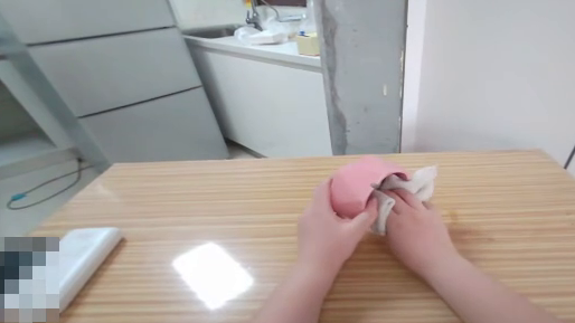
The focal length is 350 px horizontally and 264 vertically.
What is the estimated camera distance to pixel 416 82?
77.1cm

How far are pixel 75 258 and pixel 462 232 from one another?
513mm

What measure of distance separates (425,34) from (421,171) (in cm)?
45.4

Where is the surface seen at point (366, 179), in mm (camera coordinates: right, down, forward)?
(90, 27, 384)

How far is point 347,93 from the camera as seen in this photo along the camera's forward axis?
90.0cm

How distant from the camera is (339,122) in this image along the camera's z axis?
1.012 meters

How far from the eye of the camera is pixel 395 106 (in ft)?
2.553

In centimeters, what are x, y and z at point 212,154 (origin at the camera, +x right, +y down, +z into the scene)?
(-38.1, -4.9, 192.4)

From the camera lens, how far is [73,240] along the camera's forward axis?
54.6cm

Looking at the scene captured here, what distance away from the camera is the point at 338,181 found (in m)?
0.399

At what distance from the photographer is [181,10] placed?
2.553 metres

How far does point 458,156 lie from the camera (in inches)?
23.83

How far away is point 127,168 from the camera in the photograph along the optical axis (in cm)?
73.3

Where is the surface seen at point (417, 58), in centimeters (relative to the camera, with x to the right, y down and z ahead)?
(29.1, -30.5, 73.1)
